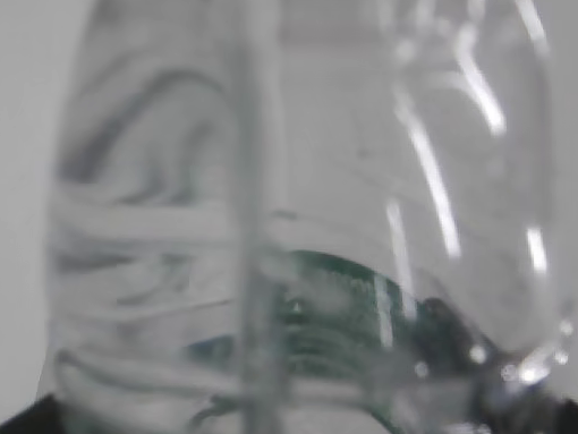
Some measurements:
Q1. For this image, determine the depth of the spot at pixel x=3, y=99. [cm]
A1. 36.0 centimetres

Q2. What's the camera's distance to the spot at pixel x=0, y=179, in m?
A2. 0.394 metres

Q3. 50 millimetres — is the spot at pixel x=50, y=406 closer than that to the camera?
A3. no

